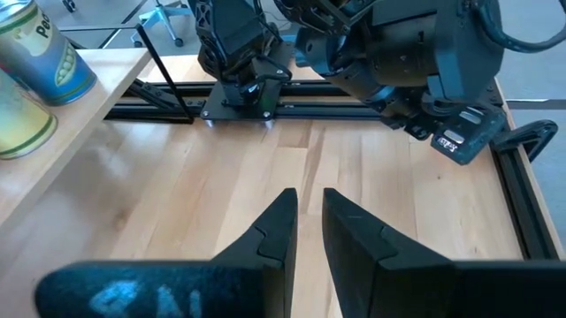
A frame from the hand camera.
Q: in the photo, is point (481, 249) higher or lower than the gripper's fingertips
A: lower
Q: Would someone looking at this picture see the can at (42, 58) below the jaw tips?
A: no
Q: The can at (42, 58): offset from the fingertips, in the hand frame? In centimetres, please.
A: left by 27.0 cm, up by 4.7 cm, forward by 22.4 cm
